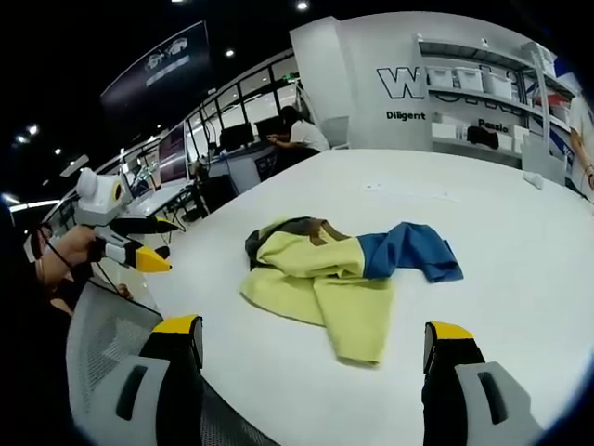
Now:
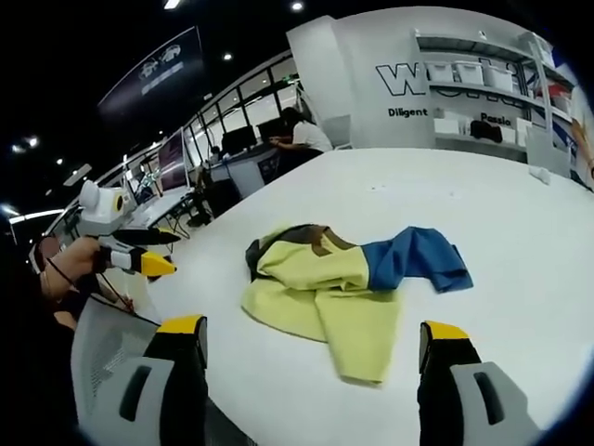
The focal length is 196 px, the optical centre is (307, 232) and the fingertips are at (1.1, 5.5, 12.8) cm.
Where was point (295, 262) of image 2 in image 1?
[293, 251]
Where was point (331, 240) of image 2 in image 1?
[329, 232]
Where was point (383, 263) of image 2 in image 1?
[378, 253]
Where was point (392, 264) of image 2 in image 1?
[386, 254]
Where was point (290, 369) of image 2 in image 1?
[288, 352]
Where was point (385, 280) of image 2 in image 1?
[380, 268]
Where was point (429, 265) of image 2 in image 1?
[421, 257]
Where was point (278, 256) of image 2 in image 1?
[277, 246]
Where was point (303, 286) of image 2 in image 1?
[302, 274]
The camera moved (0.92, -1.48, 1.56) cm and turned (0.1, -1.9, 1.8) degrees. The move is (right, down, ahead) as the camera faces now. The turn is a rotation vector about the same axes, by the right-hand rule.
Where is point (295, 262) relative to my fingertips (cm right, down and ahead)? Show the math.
In image 1: (293, 251)
Lens distortion: small
With the camera's turn undone = (293, 251) rotated by (-0.1, 1.9, -1.8) degrees = (300, 252)
Parallax in y = 252 - 262 = -10 px
Pixels from centre = 252 - 232 = 20 px
Depth = (focal length * move down - pixels from centre * move ahead) / parallax = (196 * (-1.48) - 20 * 1.56) / (-10) = (-290.08 - 31.2) / (-10) = -321.28 / (-10) = 32.1 cm
Right of the camera = (x - centre x) * depth / focal length = (295 - 307) * 32.1 / 196 = -2.0 cm
Down from the camera = (y - centre y) * depth / focal length = (262 - 232) * 32.1 / 196 = 4.9 cm
Offset = (right, down, depth) - fingertips = (-2.0, 4.9, 32.1) - (1.1, 5.5, 12.8) = (-3.1, -0.6, 19.3) cm
Between the fingers? no
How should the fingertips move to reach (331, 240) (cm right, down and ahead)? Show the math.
In image 1: (329, 232)
Lens distortion: small
With the camera's turn undone = (329, 232) rotated by (-0.1, 1.9, -1.8) degrees = (336, 232)
Parallax in y = 232 - 240 = -8 px, too small to triangulate
Depth: about 35.7 cm
Right of the camera = (x - centre x) * depth / focal length = (331 - 307) * 35.7 / 196 = 4.4 cm
Down from the camera = (y - centre y) * depth / focal length = (240 - 232) * 35.7 / 196 = 1.5 cm
Offset = (right, down, depth) - fingertips = (4.4, 1.5, 35.7) - (1.1, 5.5, 12.8) = (3.3, -4.0, 22.9) cm
Between the fingers? no
